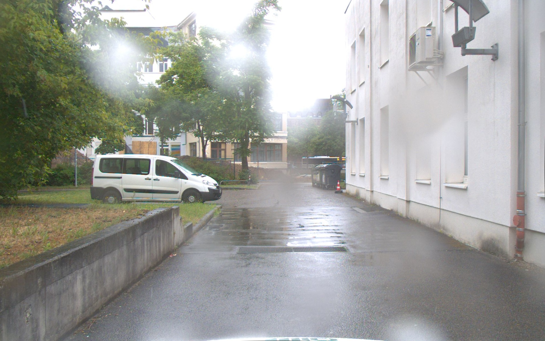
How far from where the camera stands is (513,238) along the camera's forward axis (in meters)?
7.44

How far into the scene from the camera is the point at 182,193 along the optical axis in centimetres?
1709

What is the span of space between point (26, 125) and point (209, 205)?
855 cm

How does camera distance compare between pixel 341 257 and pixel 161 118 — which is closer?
pixel 341 257

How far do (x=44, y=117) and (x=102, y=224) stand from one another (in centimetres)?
315

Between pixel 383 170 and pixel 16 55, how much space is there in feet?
40.2

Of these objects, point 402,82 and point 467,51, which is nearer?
point 467,51

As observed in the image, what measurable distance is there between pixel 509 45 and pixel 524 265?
336cm

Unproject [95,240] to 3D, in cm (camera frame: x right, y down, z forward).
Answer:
(-202, 77, 510)

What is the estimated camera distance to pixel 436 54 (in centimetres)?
1071

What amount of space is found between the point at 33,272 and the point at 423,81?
10.2 meters

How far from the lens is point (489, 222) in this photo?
26.9 ft

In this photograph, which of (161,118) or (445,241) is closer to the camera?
(445,241)

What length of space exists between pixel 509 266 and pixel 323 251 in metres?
3.14

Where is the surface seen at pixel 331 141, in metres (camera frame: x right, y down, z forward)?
(8.84, -3.99, 74.50)

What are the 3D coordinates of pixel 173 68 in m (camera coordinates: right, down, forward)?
(-9.62, -8.74, 42.54)

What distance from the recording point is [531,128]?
7089 mm

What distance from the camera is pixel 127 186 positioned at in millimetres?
17028

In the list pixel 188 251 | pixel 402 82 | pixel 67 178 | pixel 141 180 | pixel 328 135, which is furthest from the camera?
pixel 328 135

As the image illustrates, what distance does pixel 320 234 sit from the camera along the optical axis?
10.6 m

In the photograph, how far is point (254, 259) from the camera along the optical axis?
7.83 m

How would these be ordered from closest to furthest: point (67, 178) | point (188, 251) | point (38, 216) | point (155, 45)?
point (38, 216) → point (155, 45) → point (188, 251) → point (67, 178)

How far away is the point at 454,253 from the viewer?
8204 millimetres
